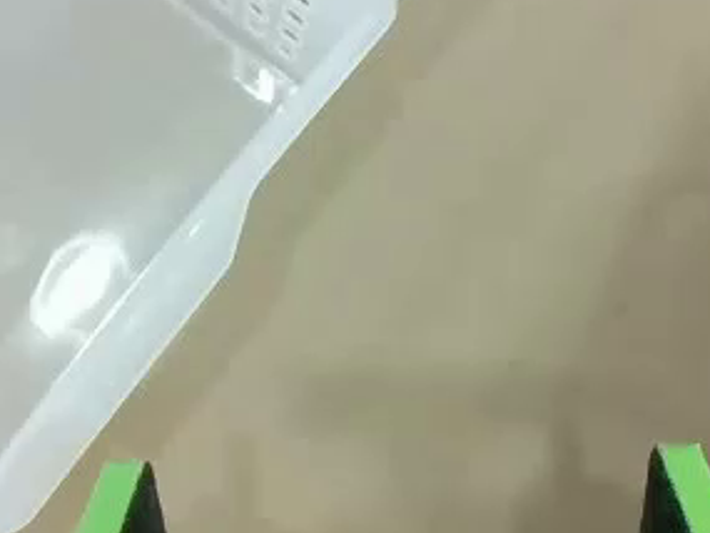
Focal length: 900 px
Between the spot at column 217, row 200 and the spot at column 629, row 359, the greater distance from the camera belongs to the spot at column 629, row 359.
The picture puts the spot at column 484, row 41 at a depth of 27.4 centimetres.
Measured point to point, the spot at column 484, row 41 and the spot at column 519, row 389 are 10.8 centimetres apart.
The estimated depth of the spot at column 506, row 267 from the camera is 26.8 centimetres.
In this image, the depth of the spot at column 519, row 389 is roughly 26.5 centimetres.
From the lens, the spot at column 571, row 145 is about 27.4 centimetres away.
